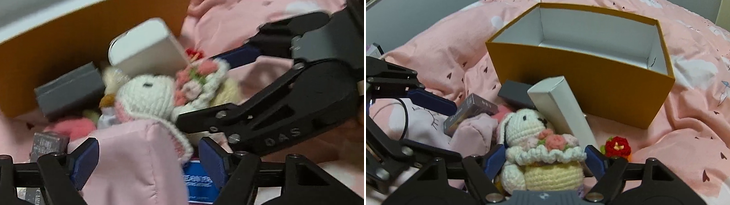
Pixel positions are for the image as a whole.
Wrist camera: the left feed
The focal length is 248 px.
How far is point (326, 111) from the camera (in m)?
0.107
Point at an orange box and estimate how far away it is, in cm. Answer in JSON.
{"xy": [82, 47], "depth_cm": 27.0}
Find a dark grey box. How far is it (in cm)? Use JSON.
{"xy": [70, 92], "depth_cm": 25.0}
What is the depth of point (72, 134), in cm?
23.6
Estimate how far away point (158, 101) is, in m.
0.212
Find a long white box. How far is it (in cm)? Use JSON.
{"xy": [145, 47], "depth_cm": 21.7}
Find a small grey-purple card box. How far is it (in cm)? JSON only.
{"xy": [48, 144], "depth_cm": 19.0}
